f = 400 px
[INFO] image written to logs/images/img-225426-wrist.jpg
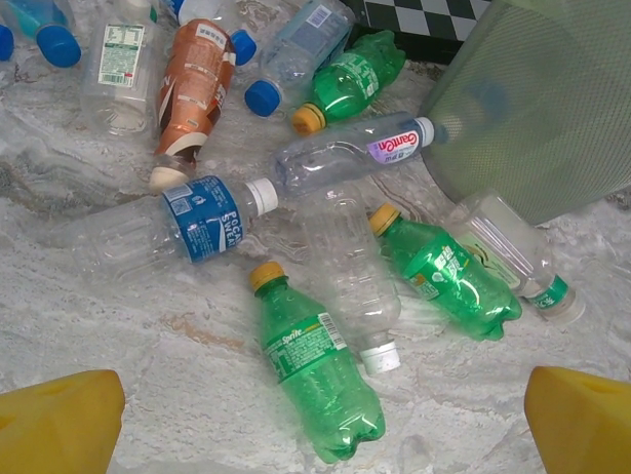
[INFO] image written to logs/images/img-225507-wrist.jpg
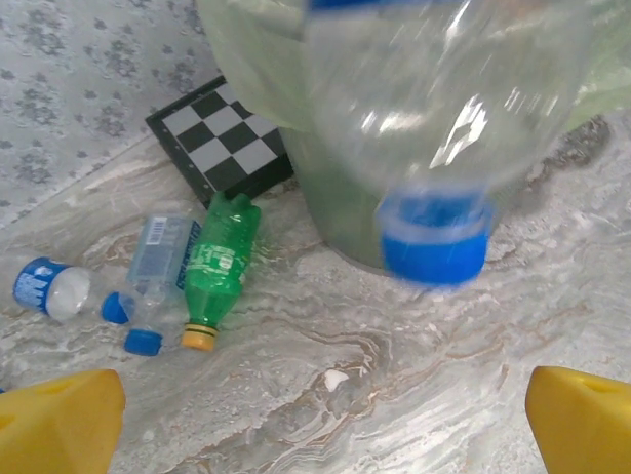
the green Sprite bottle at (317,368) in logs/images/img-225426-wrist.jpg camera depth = 293 mm.
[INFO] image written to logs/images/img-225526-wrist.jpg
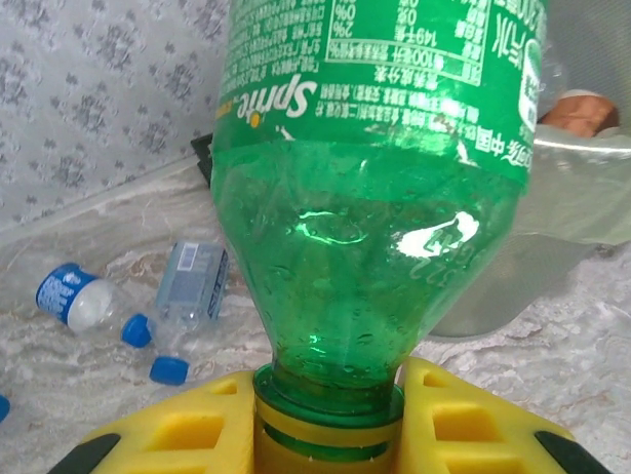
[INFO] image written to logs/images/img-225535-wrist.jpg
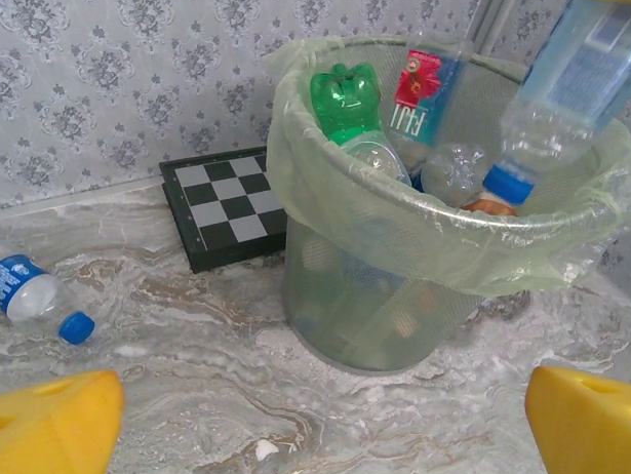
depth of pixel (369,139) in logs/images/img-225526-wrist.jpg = 55 mm.
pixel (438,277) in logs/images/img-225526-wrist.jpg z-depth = 64 mm.
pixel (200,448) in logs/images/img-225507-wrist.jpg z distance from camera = 355 mm.
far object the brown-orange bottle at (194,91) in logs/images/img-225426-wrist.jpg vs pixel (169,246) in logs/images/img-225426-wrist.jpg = The brown-orange bottle at (194,91) in logs/images/img-225426-wrist.jpg.
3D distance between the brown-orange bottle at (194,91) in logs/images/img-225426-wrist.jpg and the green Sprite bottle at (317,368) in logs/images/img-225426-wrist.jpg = 255 mm.
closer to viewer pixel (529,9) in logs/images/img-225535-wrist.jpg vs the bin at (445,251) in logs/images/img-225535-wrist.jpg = The bin at (445,251) in logs/images/img-225535-wrist.jpg.
